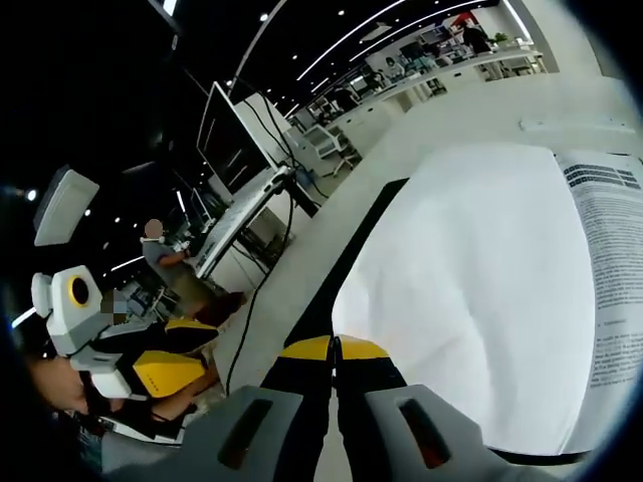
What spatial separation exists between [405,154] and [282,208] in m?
1.57

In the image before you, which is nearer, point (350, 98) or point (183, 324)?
point (183, 324)

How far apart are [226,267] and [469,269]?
1.70 meters

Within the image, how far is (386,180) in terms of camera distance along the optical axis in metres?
0.39

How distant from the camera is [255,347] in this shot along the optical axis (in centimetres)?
27.3

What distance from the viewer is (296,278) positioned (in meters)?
0.34

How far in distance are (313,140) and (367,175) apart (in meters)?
2.92

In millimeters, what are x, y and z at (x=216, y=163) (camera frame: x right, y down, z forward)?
(-335, -243, 526)

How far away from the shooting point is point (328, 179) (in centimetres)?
335.3

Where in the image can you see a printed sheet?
[613, 252]

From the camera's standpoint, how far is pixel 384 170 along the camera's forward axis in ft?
1.42

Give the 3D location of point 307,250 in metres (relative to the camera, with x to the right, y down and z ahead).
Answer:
(-0.041, 0.009, 0.388)

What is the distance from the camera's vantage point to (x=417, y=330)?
0.476 ft

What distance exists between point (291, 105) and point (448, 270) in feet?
17.66

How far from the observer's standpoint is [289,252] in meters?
0.44

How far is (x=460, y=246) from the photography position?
165 millimetres

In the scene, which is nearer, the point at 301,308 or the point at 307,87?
the point at 301,308

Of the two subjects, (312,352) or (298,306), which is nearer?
(312,352)
